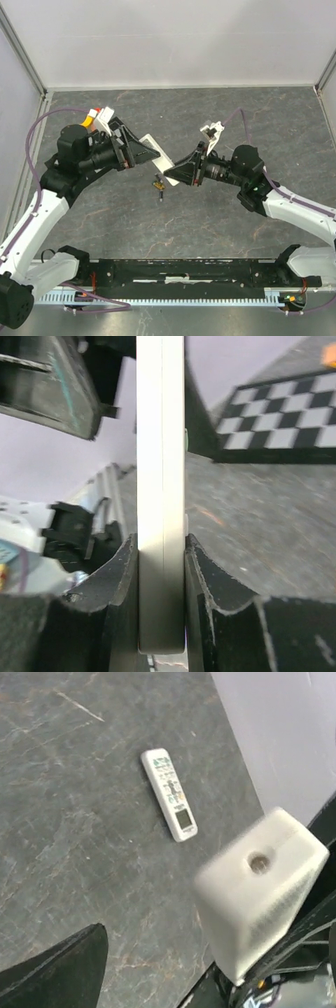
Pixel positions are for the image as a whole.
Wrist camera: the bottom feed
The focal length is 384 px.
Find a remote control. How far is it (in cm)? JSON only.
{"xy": [169, 794], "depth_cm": 53.8}
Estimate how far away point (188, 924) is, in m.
0.550
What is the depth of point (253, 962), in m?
0.179
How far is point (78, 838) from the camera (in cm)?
42.5
